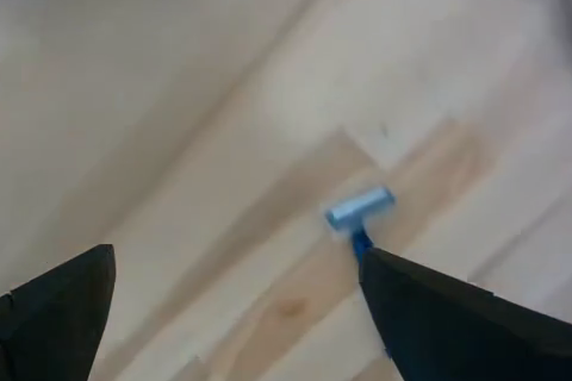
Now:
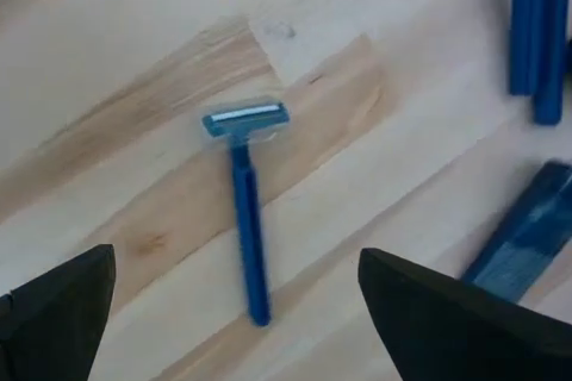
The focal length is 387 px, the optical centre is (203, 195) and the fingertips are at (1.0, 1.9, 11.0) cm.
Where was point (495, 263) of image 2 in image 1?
out of view
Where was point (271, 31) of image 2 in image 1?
[366, 134]
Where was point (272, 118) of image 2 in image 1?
[381, 203]
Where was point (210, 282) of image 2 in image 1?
[345, 335]
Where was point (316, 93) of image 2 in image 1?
[414, 172]
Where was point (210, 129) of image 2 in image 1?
[332, 221]
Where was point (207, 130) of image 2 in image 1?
[329, 223]
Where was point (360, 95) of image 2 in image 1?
[453, 164]
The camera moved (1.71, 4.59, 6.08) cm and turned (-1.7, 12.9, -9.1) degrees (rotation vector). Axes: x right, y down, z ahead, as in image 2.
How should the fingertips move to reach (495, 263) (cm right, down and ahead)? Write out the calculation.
Same point in image 1: out of view, so can't triangulate
Estimated depth ≈ 22.5 cm
Right of the camera ≈ 17.2 cm
Down from the camera ≈ 4.0 cm
Offset = (right, down, depth) - fingertips = (17.2, 4.0, 22.5) - (1.0, 1.9, 11.0) = (16.2, 2.1, 11.5) cm
Would closing now pinch that exact spot? no
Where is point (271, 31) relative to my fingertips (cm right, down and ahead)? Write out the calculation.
Same point in image 1: (366, 134)
Lens distortion: small
Without the rotation = (366, 134) rotated by (1.7, -12.9, 9.1) degrees = (279, 145)
Disparity in y = 145 - 31 = 114 px
Pixels from centre = 145 - 195 = -50 px
Depth = (focal length · move down - pixels from centre · move ahead) / disparity = (387 · 4.59 - (-50) · 6.08) / 114 = (1776.33 - (-304)) / 114 = 2080.33 / 114 = 18.2 cm
Right of the camera = (x - centre x) · depth / focal length = (271 - 203) · 18.2 / 387 = 3.2 cm
Down from the camera = (y - centre y) · depth / focal length = (31 - 195) · 18.2 / 387 = -7.7 cm
Offset = (right, down, depth) - fingertips = (3.2, -7.7, 18.2) - (1.0, 1.9, 11.0) = (2.2, -9.6, 7.2) cm
Would closing now pinch that exact spot? no
